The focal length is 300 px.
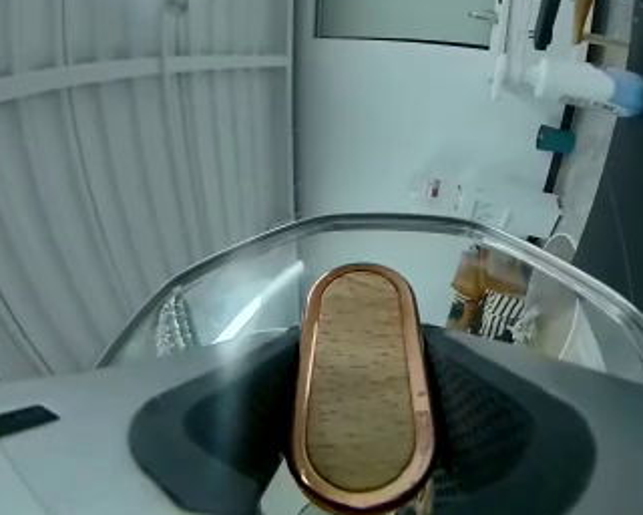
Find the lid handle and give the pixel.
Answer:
[366,389]

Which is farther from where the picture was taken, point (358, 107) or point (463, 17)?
point (358, 107)

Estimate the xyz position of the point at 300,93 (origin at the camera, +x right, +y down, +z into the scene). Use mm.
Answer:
(-261, -1674, 2831)

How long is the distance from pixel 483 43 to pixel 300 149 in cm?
215.6

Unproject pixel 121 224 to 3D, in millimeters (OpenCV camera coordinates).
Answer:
(-1328, -163, 1870)

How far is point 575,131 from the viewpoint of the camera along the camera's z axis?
1748 mm

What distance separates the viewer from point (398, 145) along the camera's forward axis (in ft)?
8.75

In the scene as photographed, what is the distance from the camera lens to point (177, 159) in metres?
2.10

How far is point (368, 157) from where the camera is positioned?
9.458 feet

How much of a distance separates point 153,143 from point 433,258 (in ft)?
9.20

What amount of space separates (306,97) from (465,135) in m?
1.66

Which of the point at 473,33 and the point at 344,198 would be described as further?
the point at 344,198

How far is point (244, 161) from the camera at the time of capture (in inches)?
109.39

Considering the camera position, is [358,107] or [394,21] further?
[358,107]

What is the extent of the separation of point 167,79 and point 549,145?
2893 mm

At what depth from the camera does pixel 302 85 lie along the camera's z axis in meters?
2.78

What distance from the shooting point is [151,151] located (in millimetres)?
1888

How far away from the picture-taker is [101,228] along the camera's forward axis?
1747mm
